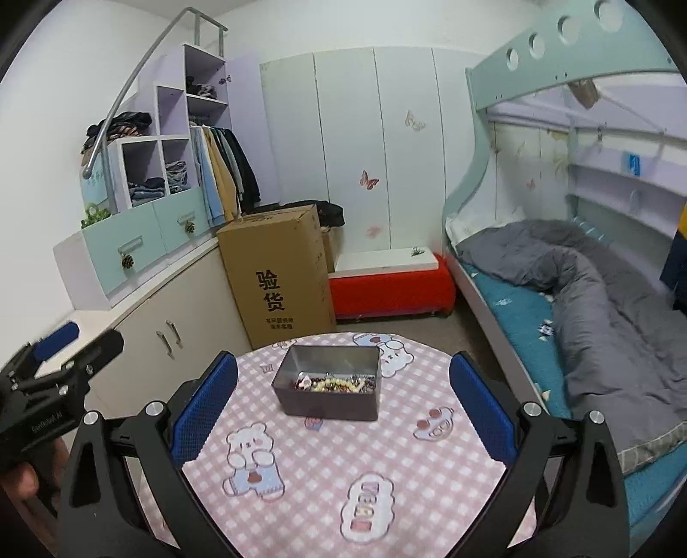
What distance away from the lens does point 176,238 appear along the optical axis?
1.009 m

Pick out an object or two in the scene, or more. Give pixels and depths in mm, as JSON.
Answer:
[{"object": "tin", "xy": [329, 401], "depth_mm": 325}]

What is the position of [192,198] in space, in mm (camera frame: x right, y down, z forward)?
(-735, -397, 1108)

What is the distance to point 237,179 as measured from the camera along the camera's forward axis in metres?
1.391

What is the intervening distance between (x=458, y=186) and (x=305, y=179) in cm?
103.6

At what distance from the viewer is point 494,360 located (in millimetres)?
1233

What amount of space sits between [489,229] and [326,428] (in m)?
1.586

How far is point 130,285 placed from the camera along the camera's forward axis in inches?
29.42

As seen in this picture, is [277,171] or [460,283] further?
[277,171]

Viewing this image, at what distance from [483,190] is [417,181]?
47.6cm

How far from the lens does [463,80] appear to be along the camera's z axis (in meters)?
1.261

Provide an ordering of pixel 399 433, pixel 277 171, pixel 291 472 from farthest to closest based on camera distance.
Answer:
pixel 277 171, pixel 399 433, pixel 291 472

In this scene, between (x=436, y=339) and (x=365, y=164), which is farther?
(x=365, y=164)

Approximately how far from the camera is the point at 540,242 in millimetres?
1156

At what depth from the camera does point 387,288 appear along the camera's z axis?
1577 millimetres

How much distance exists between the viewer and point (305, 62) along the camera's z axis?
4.298 feet

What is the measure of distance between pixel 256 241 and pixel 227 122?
1.010 metres

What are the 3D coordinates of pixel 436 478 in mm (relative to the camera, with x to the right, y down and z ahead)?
(113, 238, 237)
